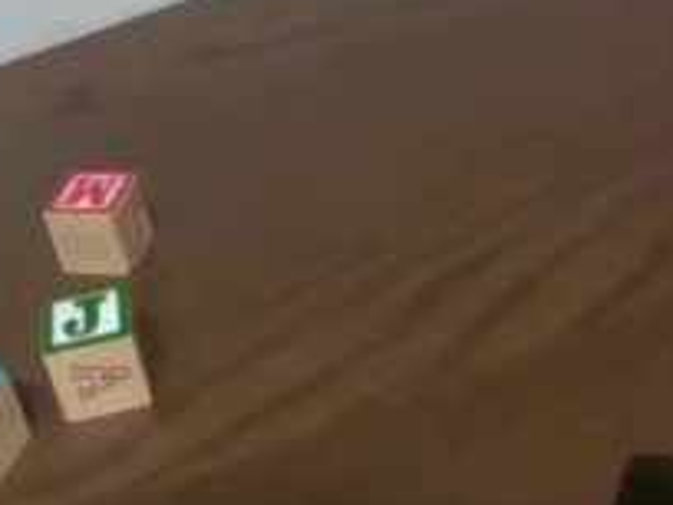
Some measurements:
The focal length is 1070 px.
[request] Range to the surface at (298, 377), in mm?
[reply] 359mm.
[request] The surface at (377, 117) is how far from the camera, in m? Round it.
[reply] 0.48m.
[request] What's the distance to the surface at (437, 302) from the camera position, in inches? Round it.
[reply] 15in.
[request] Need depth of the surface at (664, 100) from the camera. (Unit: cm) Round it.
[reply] 46cm.
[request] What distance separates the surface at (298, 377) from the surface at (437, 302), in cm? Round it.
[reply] 6cm.
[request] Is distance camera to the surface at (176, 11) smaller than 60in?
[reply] Yes.
